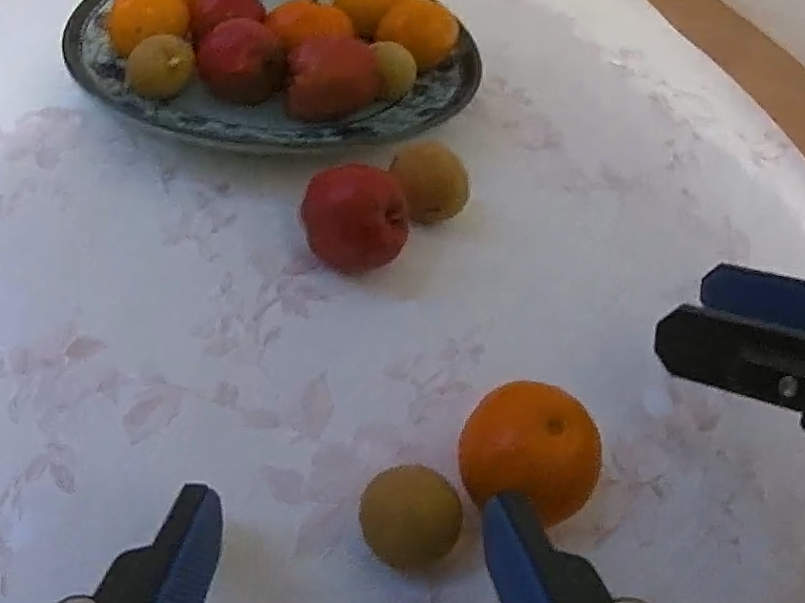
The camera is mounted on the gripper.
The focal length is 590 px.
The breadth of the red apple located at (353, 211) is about 3.0 cm.
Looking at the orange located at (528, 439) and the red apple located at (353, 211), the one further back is the red apple.
